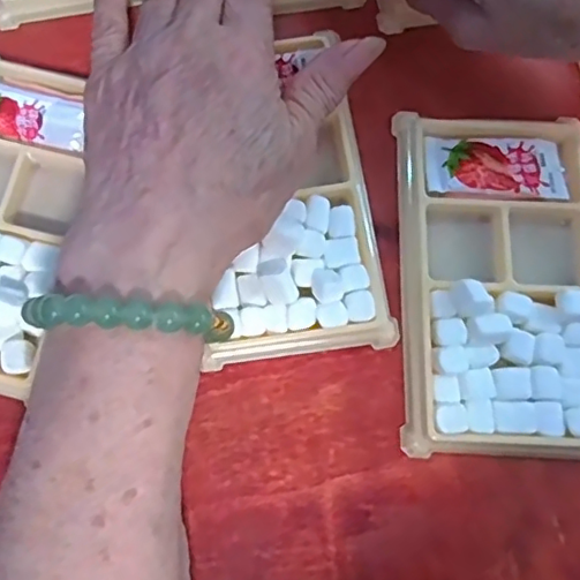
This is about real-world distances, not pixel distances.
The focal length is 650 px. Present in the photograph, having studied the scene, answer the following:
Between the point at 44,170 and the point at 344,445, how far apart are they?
0.166 metres

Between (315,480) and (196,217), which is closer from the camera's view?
(196,217)

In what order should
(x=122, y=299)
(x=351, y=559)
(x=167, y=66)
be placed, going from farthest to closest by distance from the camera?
1. (x=351, y=559)
2. (x=167, y=66)
3. (x=122, y=299)

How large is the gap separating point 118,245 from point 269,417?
0.095 m

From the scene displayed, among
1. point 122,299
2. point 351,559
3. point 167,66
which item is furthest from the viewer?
point 351,559

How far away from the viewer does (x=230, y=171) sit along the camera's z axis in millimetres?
218

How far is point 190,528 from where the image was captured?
0.821 feet

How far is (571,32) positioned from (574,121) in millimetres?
73

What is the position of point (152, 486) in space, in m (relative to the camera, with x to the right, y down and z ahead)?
(-0.042, 0.059, 0.204)

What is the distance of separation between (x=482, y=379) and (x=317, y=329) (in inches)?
2.53

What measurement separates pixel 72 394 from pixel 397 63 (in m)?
0.196

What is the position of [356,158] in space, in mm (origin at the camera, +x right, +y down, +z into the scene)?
(28, -55, 272)

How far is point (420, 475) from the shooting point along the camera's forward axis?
0.859ft

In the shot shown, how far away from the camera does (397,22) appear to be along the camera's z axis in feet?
0.945

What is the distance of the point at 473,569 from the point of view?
0.259 metres

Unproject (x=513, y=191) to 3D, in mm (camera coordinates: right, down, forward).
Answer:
(89, -40, 269)

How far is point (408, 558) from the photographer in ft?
0.841

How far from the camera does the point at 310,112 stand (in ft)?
0.803

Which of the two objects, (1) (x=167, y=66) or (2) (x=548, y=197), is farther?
(2) (x=548, y=197)

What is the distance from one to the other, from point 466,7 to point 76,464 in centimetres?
20.4

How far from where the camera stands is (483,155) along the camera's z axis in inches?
10.73

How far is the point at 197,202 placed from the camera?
212 millimetres

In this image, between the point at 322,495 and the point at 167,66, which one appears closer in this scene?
the point at 167,66
